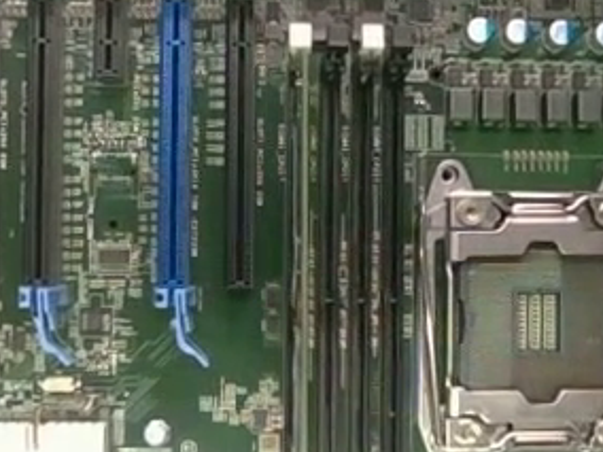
Query: Depth estimate for the surface at (317, 374), please. [millimeters]
Result: Approx. 263 millimetres.
Query: Camera-to-surface at (35, 200) range (millimeters)?
Result: Approx. 257 millimetres.
Query: If I'm looking through this camera, how far away is the motherboard seen at (115, 230) (millimeters)?
Result: Approx. 264 millimetres.
Query: Compute the depth of the surface at (557, 54) in camera coordinates. [millimeters]
Result: Approx. 274 millimetres.
Query: Can you tell how far the surface at (345, 172) is from the camera (millimeters)?
Result: Approx. 267 millimetres.
Query: Report the point-to-point distance between the motherboard seen at (115, 230) and the surface at (340, 234). [millimeters]
Result: Approx. 71 millimetres.
